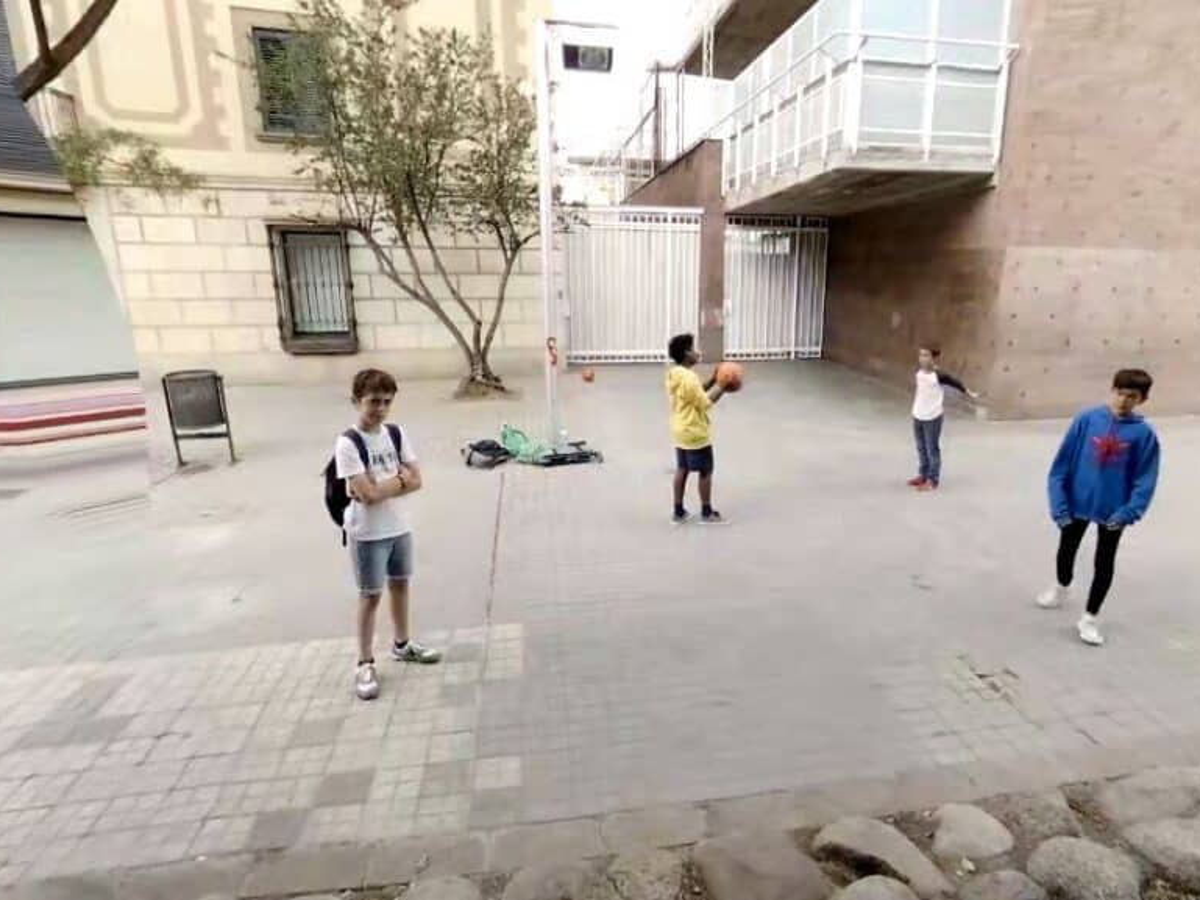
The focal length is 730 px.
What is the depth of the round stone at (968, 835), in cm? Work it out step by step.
Opposite edges: (932, 837), (1014, 837)
Physical size: about 28.8 cm
Size in the image = 1014 - 932 = 82 px
Depth = focal length * physical size / size in the image = 730 * 28.8 / 82 = 256.4 cm
